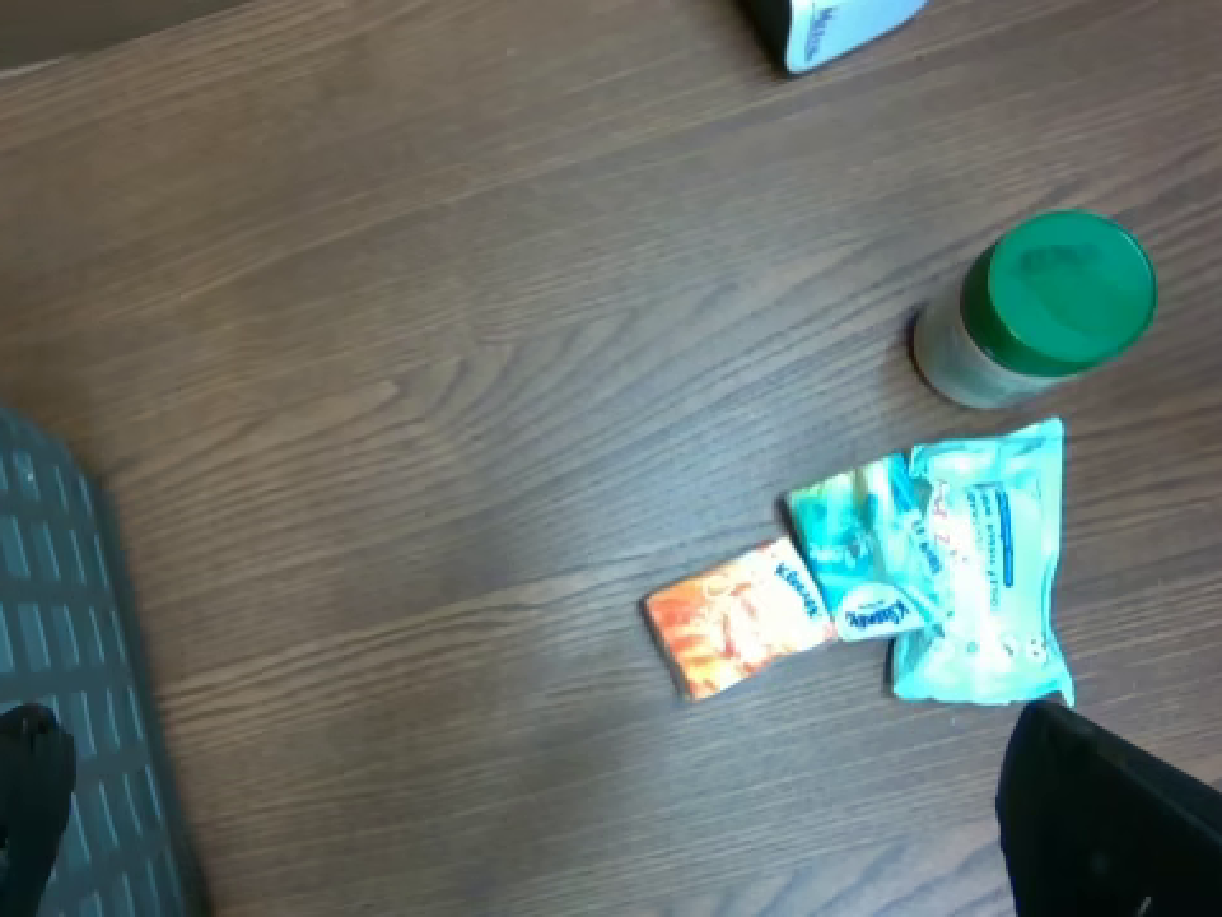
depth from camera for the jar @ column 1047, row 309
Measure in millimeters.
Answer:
Approximately 332 mm.
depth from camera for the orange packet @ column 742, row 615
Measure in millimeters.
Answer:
Approximately 374 mm.
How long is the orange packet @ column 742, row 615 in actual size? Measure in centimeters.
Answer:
Probably 7 cm.
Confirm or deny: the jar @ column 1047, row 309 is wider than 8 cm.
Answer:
no
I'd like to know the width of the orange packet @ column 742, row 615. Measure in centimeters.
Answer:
5 cm or so.
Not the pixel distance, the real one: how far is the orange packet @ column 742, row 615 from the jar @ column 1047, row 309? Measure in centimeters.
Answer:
Around 18 cm.
